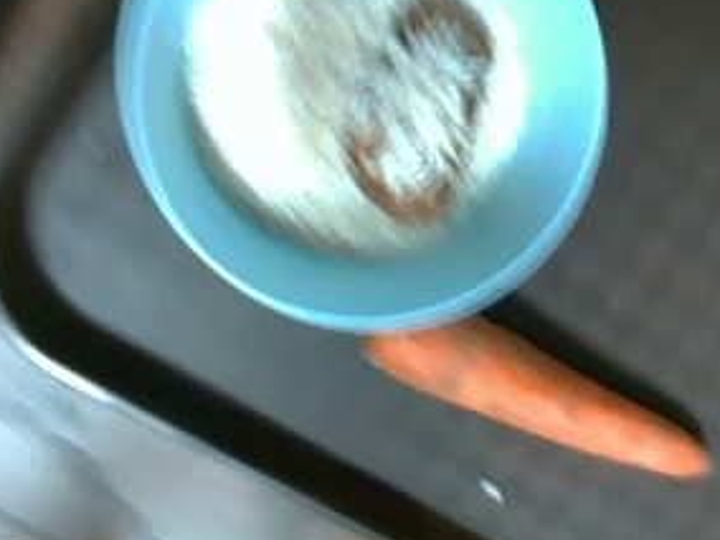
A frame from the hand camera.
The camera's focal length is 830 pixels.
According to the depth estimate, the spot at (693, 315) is 279 millimetres from the camera.
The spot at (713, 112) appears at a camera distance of 265 millimetres.
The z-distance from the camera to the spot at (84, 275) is 257 millimetres.
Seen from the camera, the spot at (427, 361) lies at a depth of 242 millimetres.
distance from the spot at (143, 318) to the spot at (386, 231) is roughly 80 millimetres
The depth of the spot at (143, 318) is 261 millimetres.
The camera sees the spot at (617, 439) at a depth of 266 millimetres.
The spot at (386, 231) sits 246 millimetres from the camera.
